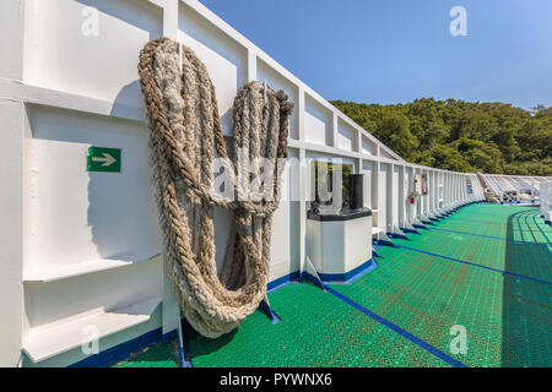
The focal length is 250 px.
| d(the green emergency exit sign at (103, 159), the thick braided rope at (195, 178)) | 14.3 inches |
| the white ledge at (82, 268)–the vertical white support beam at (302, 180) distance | 50.1 inches |
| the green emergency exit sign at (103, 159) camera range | 38.2 inches |
